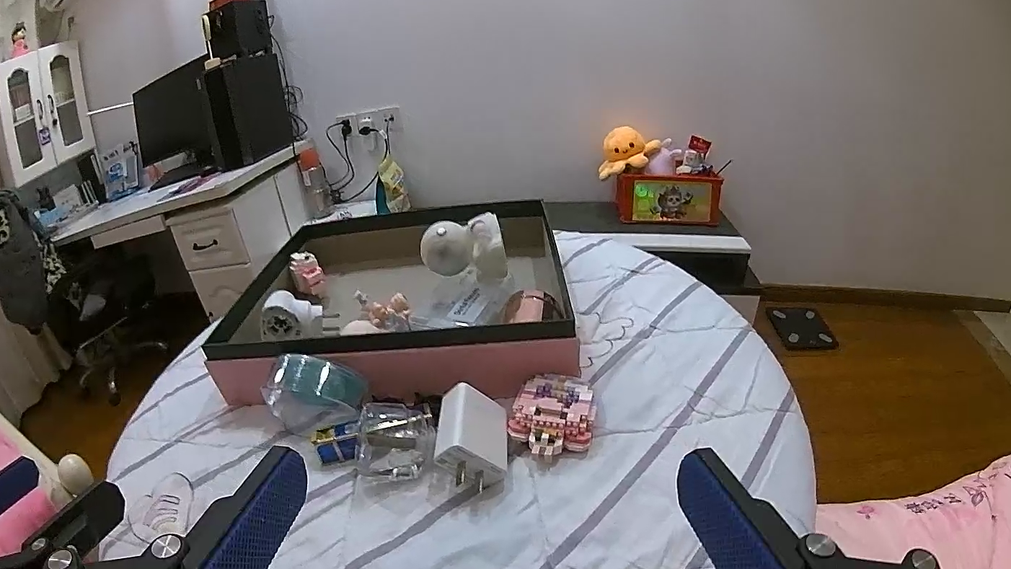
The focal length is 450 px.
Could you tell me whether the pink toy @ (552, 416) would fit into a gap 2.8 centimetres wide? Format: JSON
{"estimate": false}
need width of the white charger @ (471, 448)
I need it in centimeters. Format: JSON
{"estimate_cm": 4.1}
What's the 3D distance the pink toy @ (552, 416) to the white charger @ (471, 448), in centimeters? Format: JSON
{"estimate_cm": 5.4}
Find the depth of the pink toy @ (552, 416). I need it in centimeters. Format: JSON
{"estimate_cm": 25.5}
